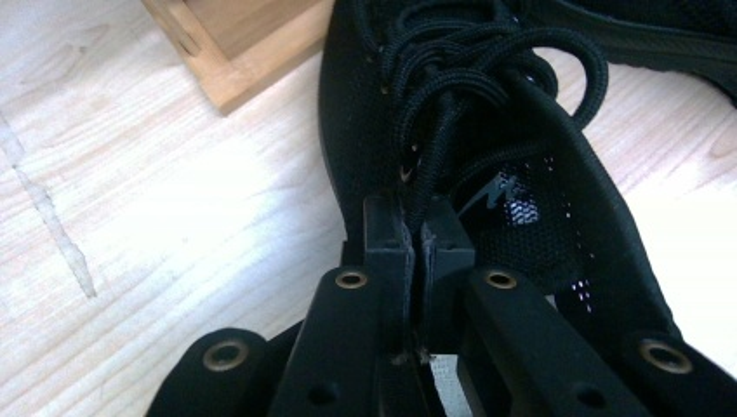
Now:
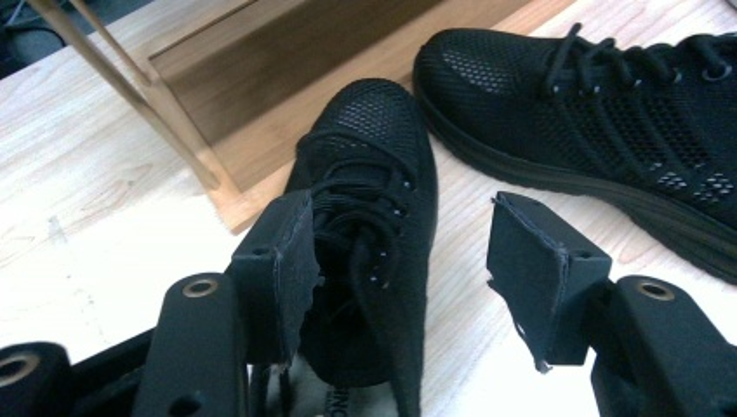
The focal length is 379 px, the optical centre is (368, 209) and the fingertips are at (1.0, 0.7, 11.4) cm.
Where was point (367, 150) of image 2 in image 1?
out of view
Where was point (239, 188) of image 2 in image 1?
[225, 54]
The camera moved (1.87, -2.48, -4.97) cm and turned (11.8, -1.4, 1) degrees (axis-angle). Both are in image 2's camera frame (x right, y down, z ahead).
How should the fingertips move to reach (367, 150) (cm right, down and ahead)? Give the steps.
In image 1: out of view, so can't triangulate
Estimated depth ≈ 20.4 cm
Right of the camera = (x - centre x) × depth / focal length = (367 - 368) × 20.4 / 379 = -0.1 cm
Down from the camera = (y - centre y) × depth / focal length = (150 - 209) × 20.4 / 379 = -3.2 cm
Offset = (right, down, depth) - fingertips = (-0.1, -3.2, 20.4) - (1.0, 0.7, 11.4) = (-1.1, -3.9, 9.0) cm
If I closed now, would that point be between the fingertips? no
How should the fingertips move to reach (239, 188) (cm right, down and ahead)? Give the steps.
In image 1: (225, 54)
Lens distortion: small
Without the rotation = (225, 54) rotated by (-11.8, 1.4, -1) degrees = (242, 142)
Disparity in y = 142 - 188 = -46 px
Pixels from centre = 142 - 209 = -67 px
Depth = (focal length × move down - pixels from centre × move ahead) / disparity = (379 × (-2.48) - (-67) × (-4.97)) / (-46) = (-939.92 - 332.99) / (-46) = -1272.91 / (-46) = 27.7 cm
Right of the camera = (x - centre x) × depth / focal length = (239 - 368) × 27.7 / 379 = -9.4 cm
Down from the camera = (y - centre y) × depth / focal length = (188 - 209) × 27.7 / 379 = -1.5 cm
Offset = (right, down, depth) - fingertips = (-9.4, -1.5, 27.7) - (1.0, 0.7, 11.4) = (-10.4, -2.2, 16.3) cm
If I closed now, would that point be between the fingertips? no
